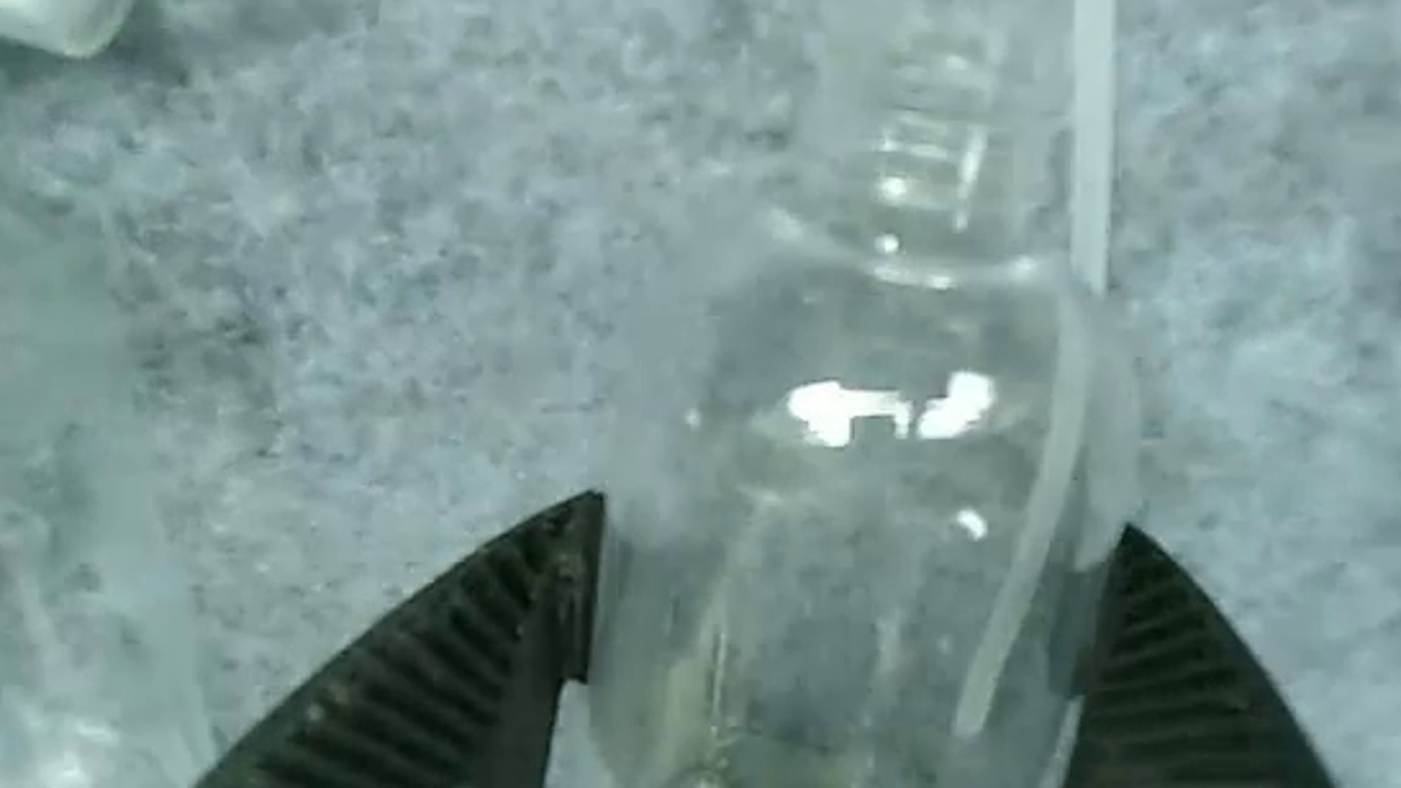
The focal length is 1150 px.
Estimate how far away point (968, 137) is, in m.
0.105
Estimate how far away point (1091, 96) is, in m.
0.103
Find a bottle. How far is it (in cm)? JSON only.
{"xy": [871, 483], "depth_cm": 11.4}
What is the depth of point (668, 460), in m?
0.116
